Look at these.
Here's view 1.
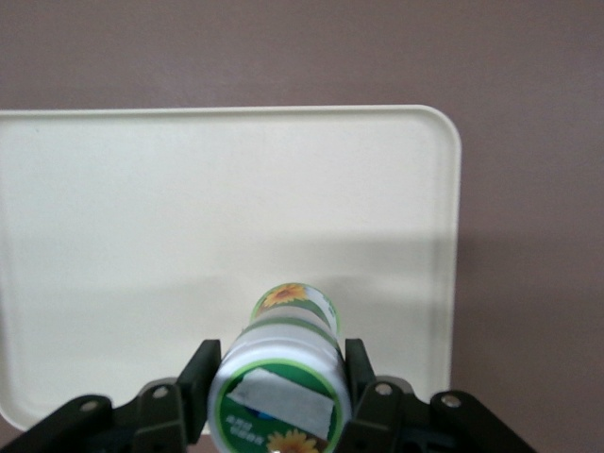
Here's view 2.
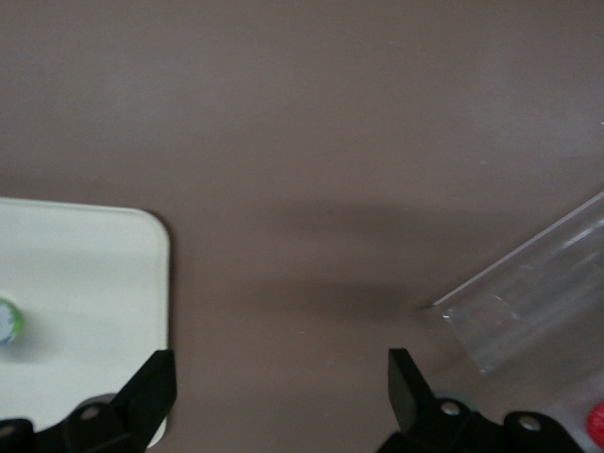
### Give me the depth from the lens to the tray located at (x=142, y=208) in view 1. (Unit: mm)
289 mm

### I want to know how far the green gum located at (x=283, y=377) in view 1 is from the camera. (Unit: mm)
119 mm

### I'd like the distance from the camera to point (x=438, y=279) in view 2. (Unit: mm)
377 mm

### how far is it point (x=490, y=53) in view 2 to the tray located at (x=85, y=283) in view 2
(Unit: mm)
448 mm

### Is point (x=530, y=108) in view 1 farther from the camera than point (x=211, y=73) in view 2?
no

